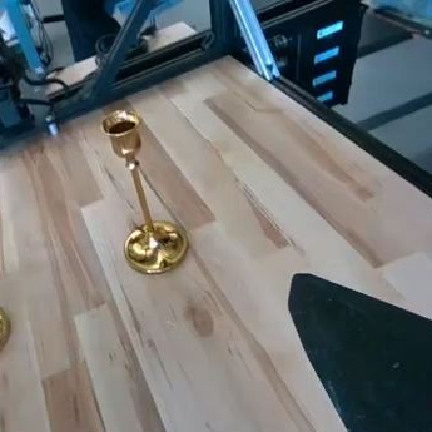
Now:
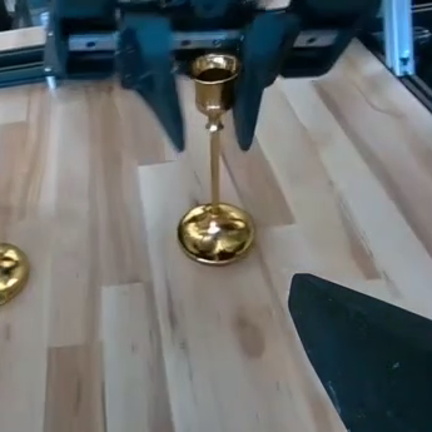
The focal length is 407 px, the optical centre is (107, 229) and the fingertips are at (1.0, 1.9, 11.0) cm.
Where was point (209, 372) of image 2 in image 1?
[176, 357]
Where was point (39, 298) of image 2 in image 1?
[24, 341]
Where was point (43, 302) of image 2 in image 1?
[28, 343]
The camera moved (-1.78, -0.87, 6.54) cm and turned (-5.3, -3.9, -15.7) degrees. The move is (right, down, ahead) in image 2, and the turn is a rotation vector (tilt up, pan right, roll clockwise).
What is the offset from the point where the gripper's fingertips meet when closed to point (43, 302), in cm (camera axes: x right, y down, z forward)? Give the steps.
In image 1: (28, 343)
Lens distortion: small
Without the rotation = (28, 343) rotated by (5.3, 3.9, 15.7) degrees = (35, 282)
Parallax in y = 282 - 302 = -20 px
Pixels from centre = 282 - 229 = 53 px
Depth = (focal length · move down - pixels from centre · move ahead) / parallax = (407 · (-0.87) - 53 · 6.54) / (-20) = (-354.09 - 346.62) / (-20) = -700.71 / (-20) = 35.0 cm
Right of the camera = (x - centre x) · depth / focal length = (43 - 107) · 35.0 / 407 = -5.5 cm
Down from the camera = (y - centre y) · depth / focal length = (302 - 229) · 35.0 / 407 = 6.3 cm
From the fingertips = (right, down, depth) - fingertips = (-5.5, 6.3, 35.0) - (1.0, 1.9, 11.0) = (-6.5, 4.4, 24.0) cm
Between the fingers? no
